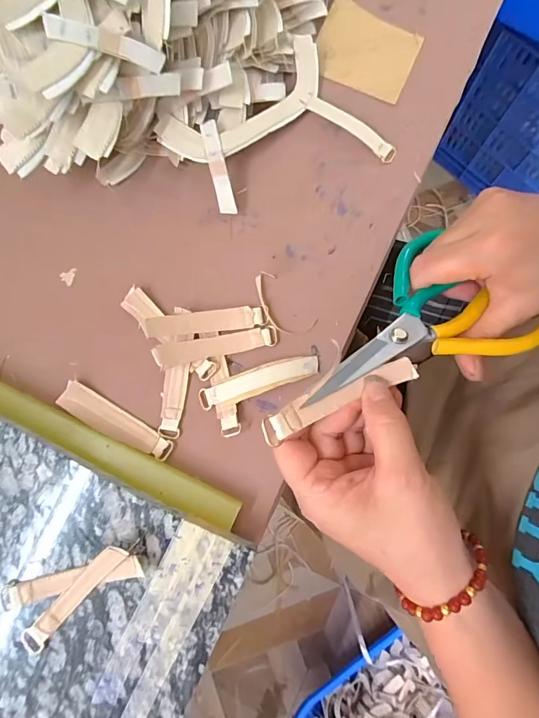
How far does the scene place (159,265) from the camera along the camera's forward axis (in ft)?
1.09

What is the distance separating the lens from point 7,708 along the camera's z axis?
25.3 centimetres

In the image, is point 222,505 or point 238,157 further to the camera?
point 238,157

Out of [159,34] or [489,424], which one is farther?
[489,424]

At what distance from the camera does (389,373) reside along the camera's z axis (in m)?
0.23

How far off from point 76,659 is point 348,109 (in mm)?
470

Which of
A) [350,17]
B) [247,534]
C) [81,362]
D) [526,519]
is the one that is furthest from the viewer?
[350,17]

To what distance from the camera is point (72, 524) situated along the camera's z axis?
27.2cm

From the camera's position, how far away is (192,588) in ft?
0.86

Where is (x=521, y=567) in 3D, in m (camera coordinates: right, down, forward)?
(0.150, 0.124, 0.236)

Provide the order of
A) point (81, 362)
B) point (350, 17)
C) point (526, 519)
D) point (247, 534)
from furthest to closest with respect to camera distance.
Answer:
point (350, 17)
point (81, 362)
point (247, 534)
point (526, 519)

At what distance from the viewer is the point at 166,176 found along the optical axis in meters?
0.35

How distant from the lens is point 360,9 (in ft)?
1.21

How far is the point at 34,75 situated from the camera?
244 millimetres

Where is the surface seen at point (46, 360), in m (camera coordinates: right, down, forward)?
(-0.184, 0.001, 0.326)

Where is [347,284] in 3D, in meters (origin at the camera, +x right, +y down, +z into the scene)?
(0.065, -0.062, 0.329)

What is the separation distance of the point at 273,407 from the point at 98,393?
142mm

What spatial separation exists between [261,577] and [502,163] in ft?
3.79

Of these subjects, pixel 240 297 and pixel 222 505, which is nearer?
pixel 222 505

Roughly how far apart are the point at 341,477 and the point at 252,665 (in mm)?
948

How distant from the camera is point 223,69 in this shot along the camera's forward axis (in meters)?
0.30

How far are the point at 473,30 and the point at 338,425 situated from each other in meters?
0.39

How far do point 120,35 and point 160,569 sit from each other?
13.76 inches
